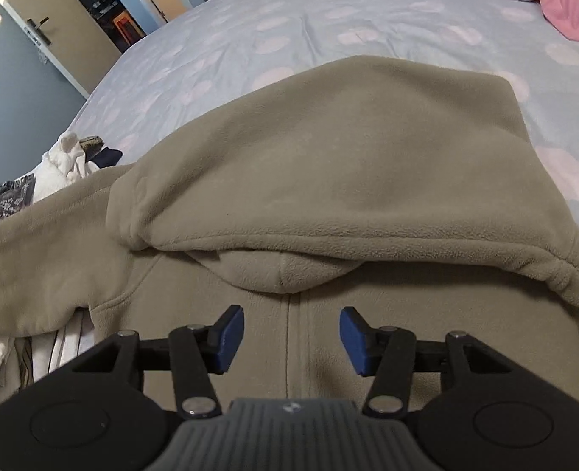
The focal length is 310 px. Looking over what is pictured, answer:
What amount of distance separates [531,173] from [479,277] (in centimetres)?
9.7

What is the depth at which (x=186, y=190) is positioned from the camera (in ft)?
1.005

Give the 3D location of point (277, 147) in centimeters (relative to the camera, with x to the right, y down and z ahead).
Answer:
(-1.1, -7.7, 27.1)

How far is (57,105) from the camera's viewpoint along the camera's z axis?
1509mm

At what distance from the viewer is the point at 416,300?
0.228 metres

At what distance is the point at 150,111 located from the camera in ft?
2.052

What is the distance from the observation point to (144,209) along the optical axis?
0.312 m

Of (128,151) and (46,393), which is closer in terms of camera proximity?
(46,393)

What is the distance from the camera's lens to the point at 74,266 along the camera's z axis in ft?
1.174

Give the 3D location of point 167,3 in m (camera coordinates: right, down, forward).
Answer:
(-1.456, -2.745, 2.795)

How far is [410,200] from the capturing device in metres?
0.215

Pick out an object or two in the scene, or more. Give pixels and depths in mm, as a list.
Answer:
- dotted bedsheet (281, 23): 620 mm
- olive-tan fleece hoodie (341, 173): 232 mm

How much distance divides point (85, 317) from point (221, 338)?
1.243 ft

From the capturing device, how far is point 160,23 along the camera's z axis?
9.353 ft

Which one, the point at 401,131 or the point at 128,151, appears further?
the point at 128,151

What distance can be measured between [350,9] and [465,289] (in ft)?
2.052

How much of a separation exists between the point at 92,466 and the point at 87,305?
0.378 meters

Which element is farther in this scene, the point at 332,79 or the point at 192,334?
the point at 332,79
